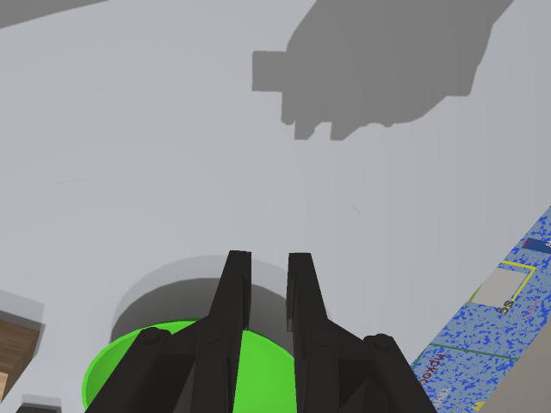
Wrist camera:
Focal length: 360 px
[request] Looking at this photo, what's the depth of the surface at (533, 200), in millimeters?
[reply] 255 mm.
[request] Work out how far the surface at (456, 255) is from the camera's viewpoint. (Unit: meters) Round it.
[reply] 0.27 m.
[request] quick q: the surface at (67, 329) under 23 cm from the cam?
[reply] No.
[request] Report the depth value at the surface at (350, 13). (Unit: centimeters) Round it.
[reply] 20 cm.
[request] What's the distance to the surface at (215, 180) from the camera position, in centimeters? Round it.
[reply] 24 cm.
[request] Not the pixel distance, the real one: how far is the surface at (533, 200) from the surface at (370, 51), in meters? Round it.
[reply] 0.16 m.
